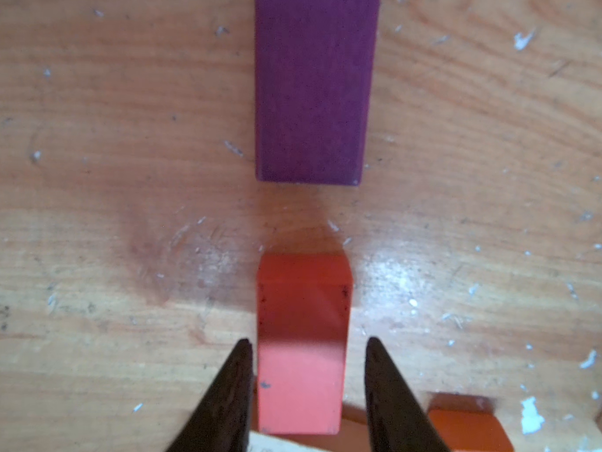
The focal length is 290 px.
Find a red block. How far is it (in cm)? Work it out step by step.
Location: (300, 343)
Opposite edges: (257, 343), (347, 343)
Size in pixels = 347 - 257 = 90 px
True size ~ 2.7 cm
Distance from the camera = focal length * true size / size in pixels = 290 * 2.7 / 90 = 8.7 cm
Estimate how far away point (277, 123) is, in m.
0.075
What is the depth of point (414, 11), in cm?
8.1
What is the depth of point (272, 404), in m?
0.094
